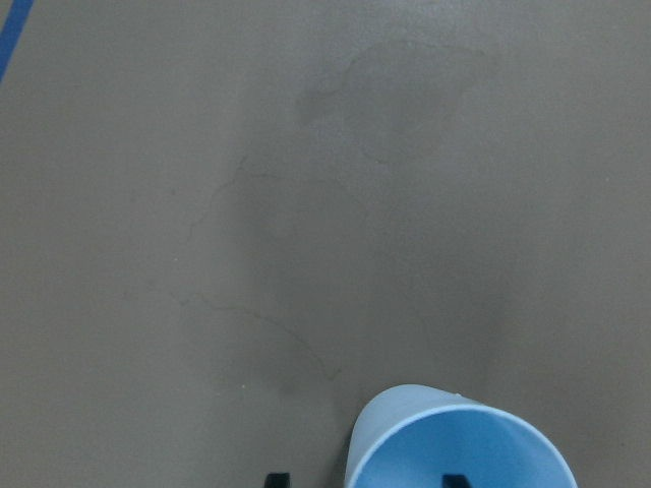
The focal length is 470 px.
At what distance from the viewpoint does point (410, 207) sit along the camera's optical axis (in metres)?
0.238

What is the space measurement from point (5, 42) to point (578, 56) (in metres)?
0.297

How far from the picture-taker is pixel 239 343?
230mm

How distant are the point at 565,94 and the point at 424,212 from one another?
9.9 centimetres

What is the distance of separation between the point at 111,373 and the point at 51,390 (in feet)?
0.096

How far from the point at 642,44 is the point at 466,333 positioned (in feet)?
0.601

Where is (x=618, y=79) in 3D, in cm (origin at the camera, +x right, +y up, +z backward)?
(15.6, 8.7, -24.9)

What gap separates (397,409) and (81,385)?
15.0 cm

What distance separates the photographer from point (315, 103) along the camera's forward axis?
241 millimetres

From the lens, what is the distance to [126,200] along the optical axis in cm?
23.3

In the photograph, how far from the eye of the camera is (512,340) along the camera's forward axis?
235 mm

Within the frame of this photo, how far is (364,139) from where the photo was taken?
0.789 feet

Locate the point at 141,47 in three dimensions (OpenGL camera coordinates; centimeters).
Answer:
(-9.4, 10.0, -24.0)

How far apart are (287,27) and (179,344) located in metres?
0.170

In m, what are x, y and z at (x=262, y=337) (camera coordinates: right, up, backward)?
(-0.031, -0.047, -0.230)

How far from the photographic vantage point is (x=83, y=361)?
22.6cm

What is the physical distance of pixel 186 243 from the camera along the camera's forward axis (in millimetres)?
233

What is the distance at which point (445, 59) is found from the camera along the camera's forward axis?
24.6 cm
